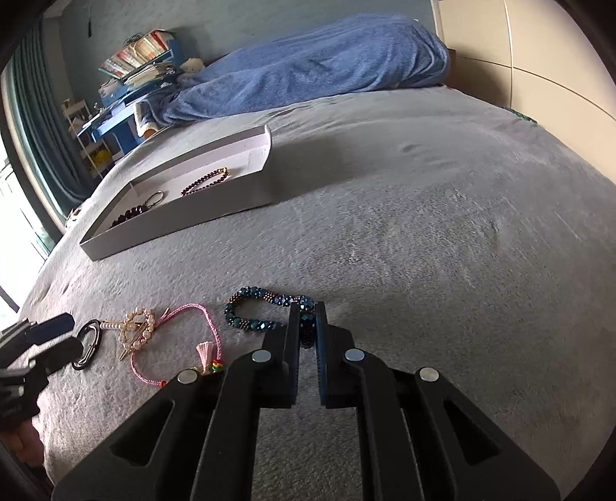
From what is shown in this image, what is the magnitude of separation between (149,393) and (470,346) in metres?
0.194

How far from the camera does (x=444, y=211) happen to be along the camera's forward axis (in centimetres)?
17.6

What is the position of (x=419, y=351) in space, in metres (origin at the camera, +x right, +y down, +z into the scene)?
(0.059, 0.051, 0.105)

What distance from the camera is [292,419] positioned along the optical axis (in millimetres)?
93

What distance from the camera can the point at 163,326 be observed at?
0.148 metres

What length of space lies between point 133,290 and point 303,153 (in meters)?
0.274

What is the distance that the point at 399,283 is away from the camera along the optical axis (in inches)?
5.45

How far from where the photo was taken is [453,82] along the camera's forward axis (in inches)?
33.69

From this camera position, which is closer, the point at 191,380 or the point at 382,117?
the point at 191,380

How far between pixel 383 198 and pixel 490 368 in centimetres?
16.4

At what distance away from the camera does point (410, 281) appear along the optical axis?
13.7 centimetres

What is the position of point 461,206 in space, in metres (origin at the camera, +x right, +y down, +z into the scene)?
(0.139, -0.041, 0.176)

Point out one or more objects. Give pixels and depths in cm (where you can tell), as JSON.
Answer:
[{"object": "tray", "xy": [173, 215], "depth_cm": 22.0}, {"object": "blue bead bracelet", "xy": [253, 312]}]

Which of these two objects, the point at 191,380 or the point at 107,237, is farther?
the point at 107,237

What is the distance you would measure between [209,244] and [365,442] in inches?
7.86

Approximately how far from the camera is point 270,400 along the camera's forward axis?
0.208 ft

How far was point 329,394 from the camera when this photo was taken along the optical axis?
6.3cm

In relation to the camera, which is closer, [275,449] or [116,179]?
[275,449]
